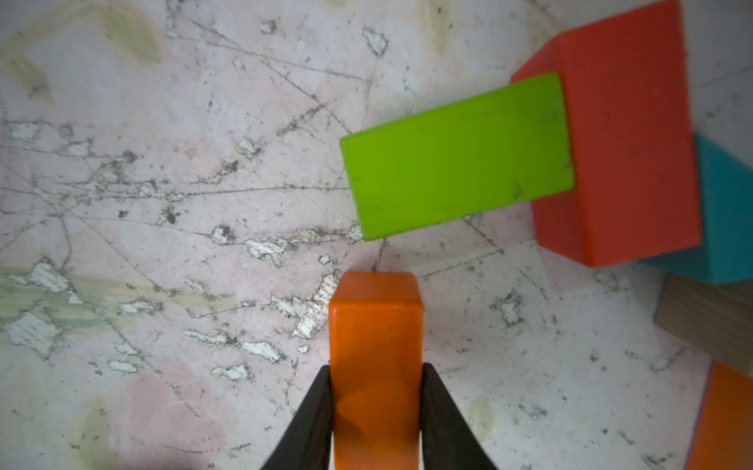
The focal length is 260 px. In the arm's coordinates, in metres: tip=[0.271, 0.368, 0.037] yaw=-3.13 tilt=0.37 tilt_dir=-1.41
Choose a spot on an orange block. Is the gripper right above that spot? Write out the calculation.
Orange block: pixel (375, 322)
Spot straight below the gripper: (374, 381)
Offset right in the picture ≈ 0.000 m
Offset up in the picture ≈ 0.026 m
Picture right, in the arm's axes = (cos(yaw), sin(yaw)) = (cos(-3.13), sin(-3.13)) = (-1.000, -0.012)
Picture up, in the arm's axes = (-sin(yaw), cos(yaw)) = (0.012, -1.000)
Move = offset right · picture right + offset up · picture up = 0.000 · (-1.000, -0.012) + 0.026 · (0.012, -1.000) = (0.000, -0.026) m
Goal = tip + move = (0.271, 0.368) + (0.000, -0.026) = (0.271, 0.342) m
Length of the move = √(0.000² + (-0.026)²) = 0.026 m
Lined up (within 0.02 m)? 0.026 ≥ 0.02, so no
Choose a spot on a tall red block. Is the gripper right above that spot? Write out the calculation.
Tall red block: pixel (618, 134)
Spot straight below the gripper: (374, 381)
Offset right in the picture ≈ 0.063 m
Offset up in the picture ≈ 0.077 m
Picture right, in the arm's axes = (cos(yaw), sin(yaw)) = (cos(-3.13), sin(-3.13)) = (-1.000, -0.012)
Picture up, in the arm's axes = (-sin(yaw), cos(yaw)) = (0.012, -1.000)
Move = offset right · picture right + offset up · picture up = 0.063 · (-1.000, -0.012) + 0.077 · (0.012, -1.000) = (-0.062, -0.078) m
Goal = tip + move = (0.271, 0.368) + (-0.062, -0.078) = (0.209, 0.290) m
Length of the move = √((-0.062)² + (-0.078)²) = 0.100 m
Lined up (within 0.02 m)? 0.100 ≥ 0.02, so no
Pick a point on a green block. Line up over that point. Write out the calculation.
Green block: pixel (455, 159)
Spot straight below the gripper: (374, 381)
Offset right in the picture ≈ 0.022 m
Offset up in the picture ≈ 0.071 m
Picture right, in the arm's axes = (cos(yaw), sin(yaw)) = (cos(-3.13), sin(-3.13)) = (-1.000, -0.012)
Picture up, in the arm's axes = (-sin(yaw), cos(yaw)) = (0.012, -1.000)
Move = offset right · picture right + offset up · picture up = 0.022 · (-1.000, -0.012) + 0.071 · (0.012, -1.000) = (-0.021, -0.071) m
Goal = tip + move = (0.271, 0.368) + (-0.021, -0.071) = (0.250, 0.297) m
Length of the move = √((-0.021)² + (-0.071)²) = 0.074 m
Lined up to begin with (within 0.02 m)? 0.074 ≥ 0.02, so no
